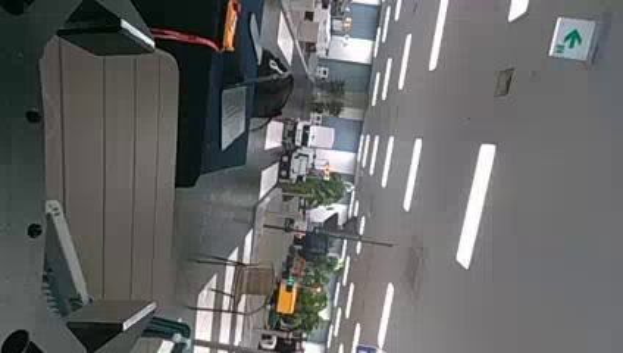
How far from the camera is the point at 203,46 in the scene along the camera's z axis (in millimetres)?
994

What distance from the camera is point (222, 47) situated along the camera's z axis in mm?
1026

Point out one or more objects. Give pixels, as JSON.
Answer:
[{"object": "table", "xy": [110, 133]}]
